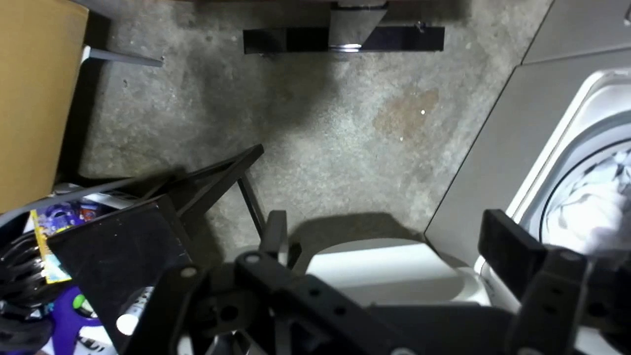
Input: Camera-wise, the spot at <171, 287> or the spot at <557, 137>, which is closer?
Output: spot at <171, 287>
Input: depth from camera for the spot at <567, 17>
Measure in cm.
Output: 108.0
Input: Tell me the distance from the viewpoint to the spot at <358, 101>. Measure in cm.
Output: 128.9
